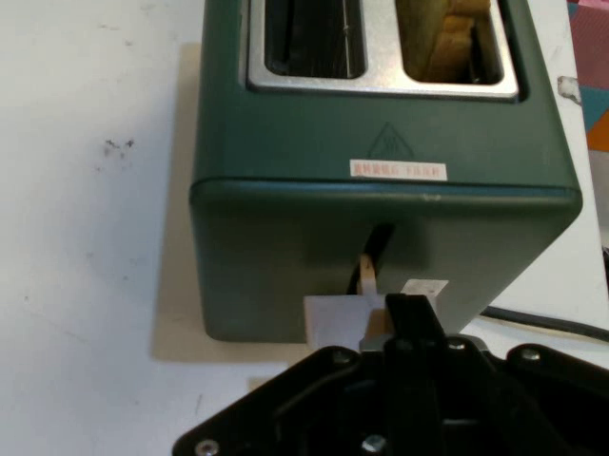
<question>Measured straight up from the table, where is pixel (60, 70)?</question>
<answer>~0cm</answer>
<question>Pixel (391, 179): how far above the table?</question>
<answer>~16cm</answer>
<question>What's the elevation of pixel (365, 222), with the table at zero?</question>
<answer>~15cm</answer>
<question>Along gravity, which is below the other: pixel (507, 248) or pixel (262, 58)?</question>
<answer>pixel (507, 248)</answer>
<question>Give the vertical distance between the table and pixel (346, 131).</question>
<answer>~16cm</answer>
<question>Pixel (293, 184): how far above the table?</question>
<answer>~16cm</answer>
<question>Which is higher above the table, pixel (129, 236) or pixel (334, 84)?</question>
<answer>pixel (334, 84)</answer>
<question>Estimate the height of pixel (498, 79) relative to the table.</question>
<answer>~16cm</answer>
